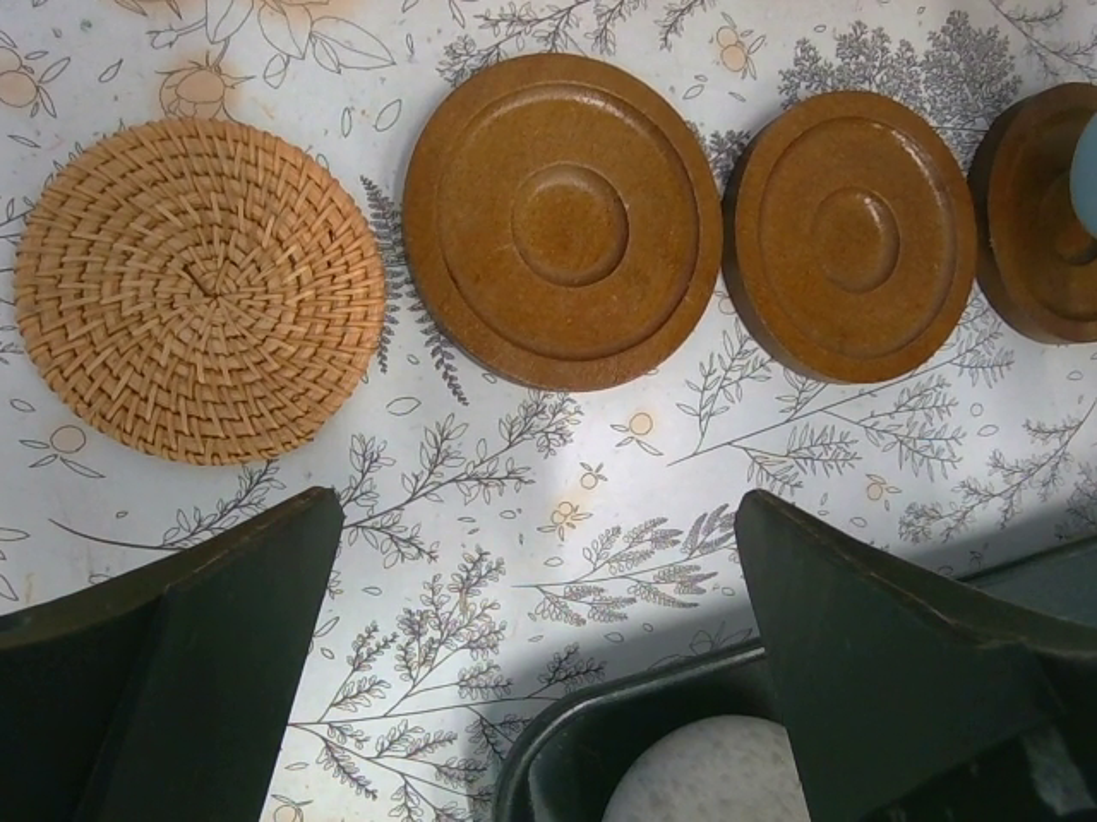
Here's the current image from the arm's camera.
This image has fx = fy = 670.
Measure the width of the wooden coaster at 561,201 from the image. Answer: about 4.2 inches
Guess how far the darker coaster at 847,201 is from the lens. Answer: about 9.9 inches
